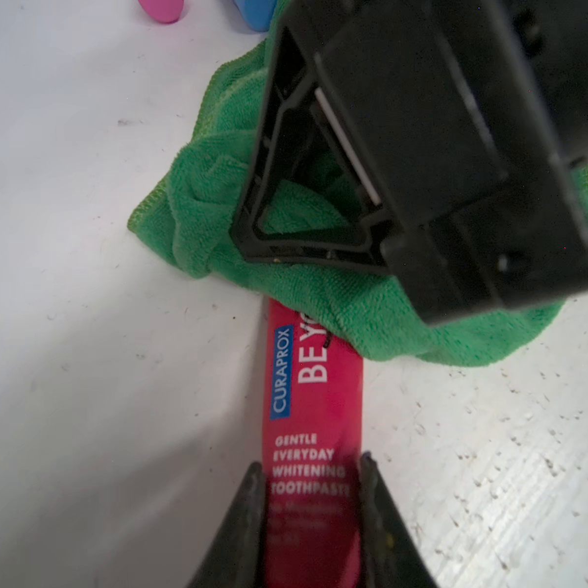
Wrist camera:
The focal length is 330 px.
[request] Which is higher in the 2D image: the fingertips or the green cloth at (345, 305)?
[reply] The green cloth at (345, 305).
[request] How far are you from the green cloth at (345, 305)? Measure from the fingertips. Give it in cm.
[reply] Approximately 4.9 centimetres.
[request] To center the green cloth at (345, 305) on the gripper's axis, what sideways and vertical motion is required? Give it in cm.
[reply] Right 1.3 centimetres, up 3.6 centimetres.
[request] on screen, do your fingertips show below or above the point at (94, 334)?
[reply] Below.
